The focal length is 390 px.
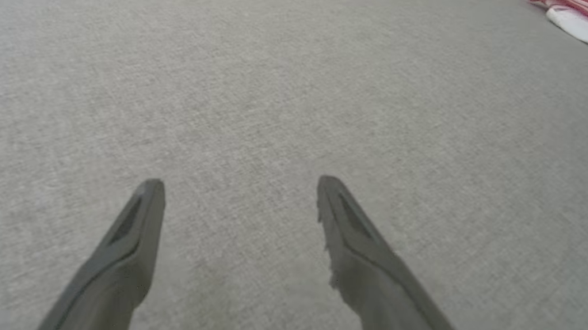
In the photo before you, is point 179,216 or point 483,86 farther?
point 483,86

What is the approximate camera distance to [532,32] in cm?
34.6

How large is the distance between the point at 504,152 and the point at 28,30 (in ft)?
0.811

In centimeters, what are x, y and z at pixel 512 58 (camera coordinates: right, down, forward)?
(14.9, -7.4, 28.5)

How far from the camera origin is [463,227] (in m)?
0.157

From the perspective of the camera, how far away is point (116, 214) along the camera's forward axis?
0.120 metres

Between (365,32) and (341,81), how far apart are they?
0.073m

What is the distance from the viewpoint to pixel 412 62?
241 millimetres

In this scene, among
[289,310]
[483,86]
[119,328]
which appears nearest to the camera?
[119,328]

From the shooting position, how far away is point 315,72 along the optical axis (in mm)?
206

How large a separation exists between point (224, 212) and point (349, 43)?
0.154m

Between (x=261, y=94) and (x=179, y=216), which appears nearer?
(x=179, y=216)

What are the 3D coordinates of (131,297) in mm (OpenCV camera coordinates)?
(-34, 28, 77)

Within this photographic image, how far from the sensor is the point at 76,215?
115mm

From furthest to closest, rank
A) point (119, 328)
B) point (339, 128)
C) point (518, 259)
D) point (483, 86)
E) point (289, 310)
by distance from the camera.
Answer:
1. point (483, 86)
2. point (339, 128)
3. point (518, 259)
4. point (289, 310)
5. point (119, 328)

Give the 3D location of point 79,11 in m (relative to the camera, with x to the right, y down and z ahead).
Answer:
(-0.126, -0.091, 0.210)

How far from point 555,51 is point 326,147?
26.0 centimetres

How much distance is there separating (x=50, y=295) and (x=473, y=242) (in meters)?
0.144

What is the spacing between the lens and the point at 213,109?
166mm

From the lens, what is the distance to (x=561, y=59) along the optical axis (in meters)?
0.312

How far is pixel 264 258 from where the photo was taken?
124 mm

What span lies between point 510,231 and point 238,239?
0.109 m

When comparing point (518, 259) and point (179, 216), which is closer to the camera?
point (179, 216)
